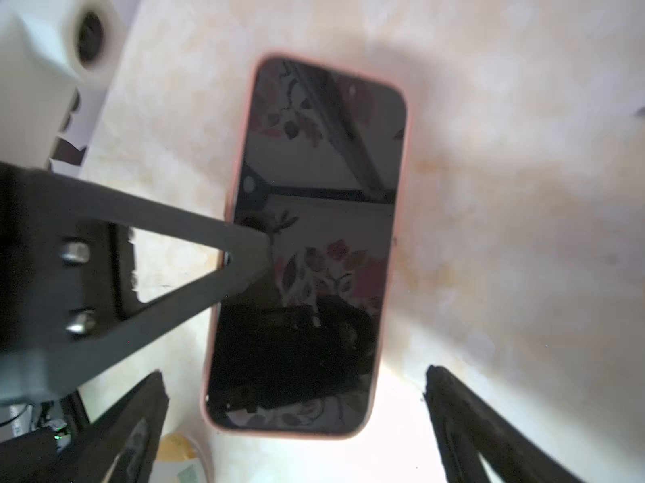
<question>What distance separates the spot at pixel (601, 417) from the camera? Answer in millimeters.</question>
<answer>It's 120 mm away.</answer>
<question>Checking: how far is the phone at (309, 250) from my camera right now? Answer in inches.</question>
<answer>About 5 in from the camera.</answer>
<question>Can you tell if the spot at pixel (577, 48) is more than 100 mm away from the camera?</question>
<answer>Yep.</answer>
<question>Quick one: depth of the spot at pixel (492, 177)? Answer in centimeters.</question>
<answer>The camera is 15 cm from the spot at pixel (492, 177).</answer>
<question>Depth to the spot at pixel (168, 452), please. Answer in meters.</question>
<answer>About 0.19 m.</answer>
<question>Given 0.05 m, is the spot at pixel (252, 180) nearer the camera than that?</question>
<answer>Nope.</answer>
